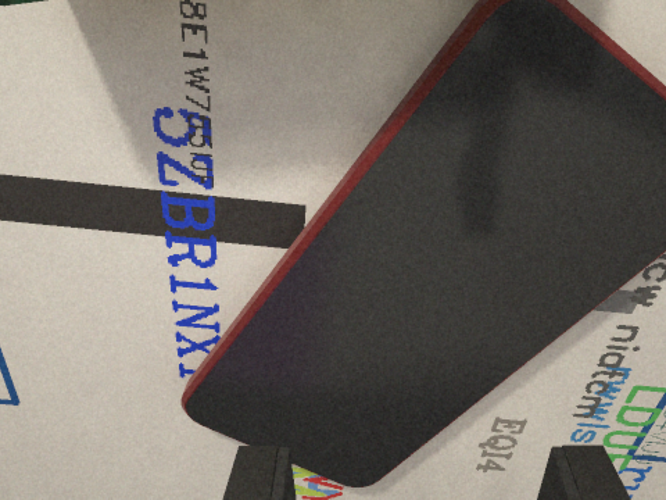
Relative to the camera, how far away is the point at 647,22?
4.37 inches

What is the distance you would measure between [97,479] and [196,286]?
10.7 centimetres

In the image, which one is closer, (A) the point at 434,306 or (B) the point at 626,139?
(B) the point at 626,139

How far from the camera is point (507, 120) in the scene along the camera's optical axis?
0.380 feet

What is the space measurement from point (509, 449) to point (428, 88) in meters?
0.134

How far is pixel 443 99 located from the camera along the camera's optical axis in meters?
0.114

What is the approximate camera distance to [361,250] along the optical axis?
5.38 inches

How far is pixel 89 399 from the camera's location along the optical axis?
186 millimetres

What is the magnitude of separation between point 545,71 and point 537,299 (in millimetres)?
59

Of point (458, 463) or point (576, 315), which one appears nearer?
point (576, 315)

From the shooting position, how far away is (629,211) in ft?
0.415

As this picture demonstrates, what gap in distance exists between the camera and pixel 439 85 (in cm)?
11.3

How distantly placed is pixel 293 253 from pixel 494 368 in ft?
0.220

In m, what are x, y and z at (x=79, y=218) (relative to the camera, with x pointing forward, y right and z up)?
(0.146, -0.065, 0.008)

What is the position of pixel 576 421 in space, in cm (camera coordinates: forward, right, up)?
(18.1, 8.0, -5.6)

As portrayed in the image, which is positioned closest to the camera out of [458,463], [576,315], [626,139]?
[626,139]

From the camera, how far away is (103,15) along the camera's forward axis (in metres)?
0.117
